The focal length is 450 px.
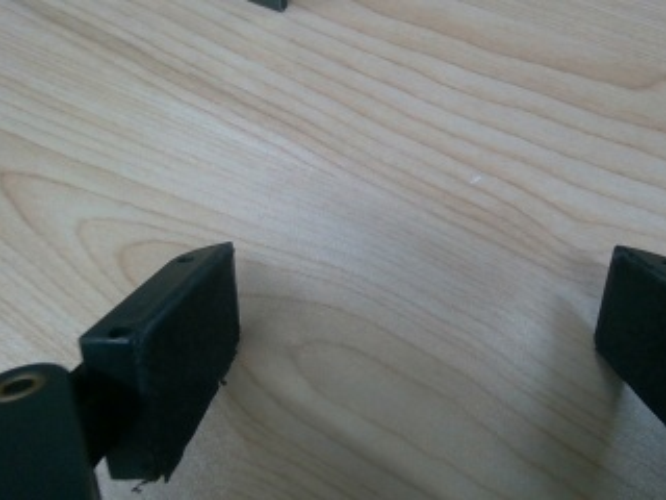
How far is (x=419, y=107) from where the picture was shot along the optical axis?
133 mm

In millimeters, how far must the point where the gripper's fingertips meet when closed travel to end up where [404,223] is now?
14

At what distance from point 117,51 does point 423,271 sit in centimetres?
12.5

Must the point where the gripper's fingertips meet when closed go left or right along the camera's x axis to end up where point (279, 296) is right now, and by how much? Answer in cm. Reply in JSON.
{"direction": "left", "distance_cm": 3.1}

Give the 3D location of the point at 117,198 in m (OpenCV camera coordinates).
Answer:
(-0.057, -0.014, 0.126)

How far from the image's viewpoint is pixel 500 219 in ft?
0.370

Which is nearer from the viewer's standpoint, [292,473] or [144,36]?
[292,473]

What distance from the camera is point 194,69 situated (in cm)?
14.7

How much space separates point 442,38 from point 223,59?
0.072m

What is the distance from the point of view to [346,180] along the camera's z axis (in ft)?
0.402

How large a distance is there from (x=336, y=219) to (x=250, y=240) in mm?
22

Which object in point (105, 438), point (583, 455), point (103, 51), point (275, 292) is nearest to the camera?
point (105, 438)

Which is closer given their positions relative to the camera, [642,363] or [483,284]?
[642,363]

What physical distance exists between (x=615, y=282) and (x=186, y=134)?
0.382 feet

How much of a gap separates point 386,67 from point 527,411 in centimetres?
10.7

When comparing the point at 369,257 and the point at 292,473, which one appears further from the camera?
the point at 369,257

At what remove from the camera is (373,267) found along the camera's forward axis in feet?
0.361

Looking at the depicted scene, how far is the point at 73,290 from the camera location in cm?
11.4

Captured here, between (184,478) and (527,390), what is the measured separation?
7.3cm

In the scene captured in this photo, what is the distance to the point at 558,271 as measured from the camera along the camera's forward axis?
105 millimetres

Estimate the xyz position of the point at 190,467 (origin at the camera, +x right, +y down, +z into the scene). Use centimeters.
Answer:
(-2.8, 4.4, 9.3)

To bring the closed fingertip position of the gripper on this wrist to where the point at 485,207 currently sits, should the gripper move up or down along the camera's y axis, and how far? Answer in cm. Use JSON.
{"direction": "up", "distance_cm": 1.8}

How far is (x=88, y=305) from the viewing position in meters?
0.112

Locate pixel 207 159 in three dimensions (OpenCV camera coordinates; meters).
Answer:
(-0.035, -0.025, 0.130)

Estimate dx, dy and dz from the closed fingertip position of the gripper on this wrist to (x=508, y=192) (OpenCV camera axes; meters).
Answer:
(0.028, -0.022, 0.005)

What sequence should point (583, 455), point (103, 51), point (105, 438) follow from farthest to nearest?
point (103, 51)
point (583, 455)
point (105, 438)

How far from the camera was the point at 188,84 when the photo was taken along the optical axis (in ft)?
0.474
